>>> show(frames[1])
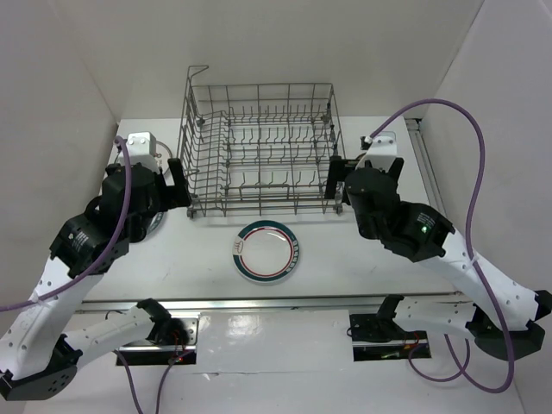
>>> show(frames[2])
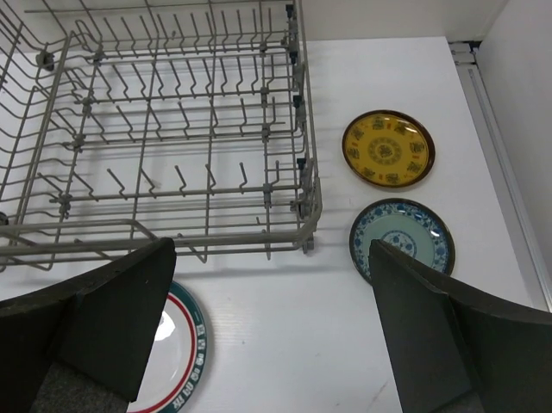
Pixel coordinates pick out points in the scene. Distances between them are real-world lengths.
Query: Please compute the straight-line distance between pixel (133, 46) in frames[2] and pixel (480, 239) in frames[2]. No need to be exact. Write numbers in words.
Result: Sixty-nine centimetres.
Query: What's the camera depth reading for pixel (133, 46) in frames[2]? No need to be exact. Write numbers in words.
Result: Sixty-three centimetres.
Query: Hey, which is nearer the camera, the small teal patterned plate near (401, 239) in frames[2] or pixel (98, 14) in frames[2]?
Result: The small teal patterned plate near (401, 239) in frames[2].
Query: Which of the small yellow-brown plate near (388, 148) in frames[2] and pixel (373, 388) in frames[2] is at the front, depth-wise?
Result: Pixel (373, 388) in frames[2].
